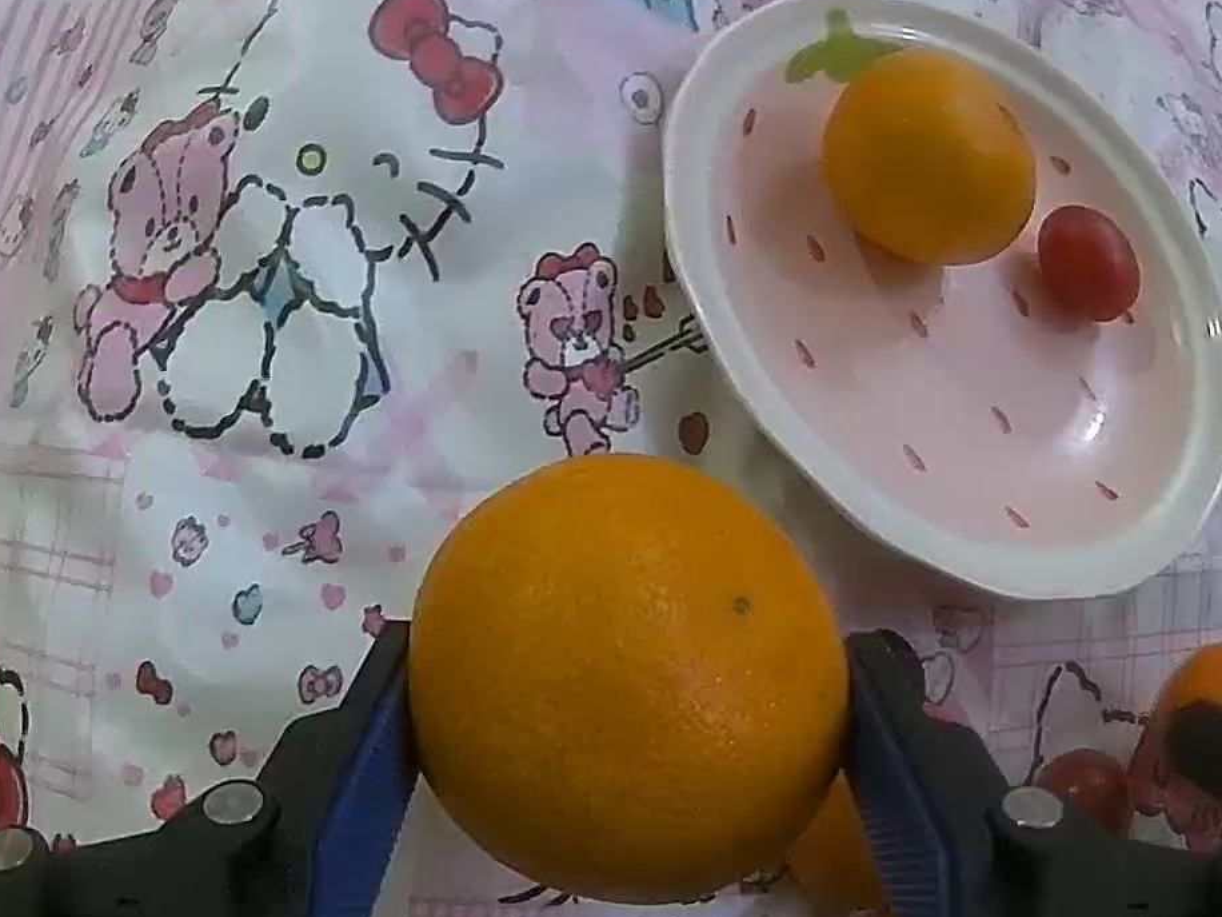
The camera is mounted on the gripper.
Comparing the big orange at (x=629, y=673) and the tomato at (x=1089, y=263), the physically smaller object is the tomato.
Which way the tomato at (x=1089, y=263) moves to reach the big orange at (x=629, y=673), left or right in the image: left.
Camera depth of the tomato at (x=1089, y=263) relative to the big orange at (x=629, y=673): farther.
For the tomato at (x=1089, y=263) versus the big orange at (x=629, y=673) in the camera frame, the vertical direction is up.
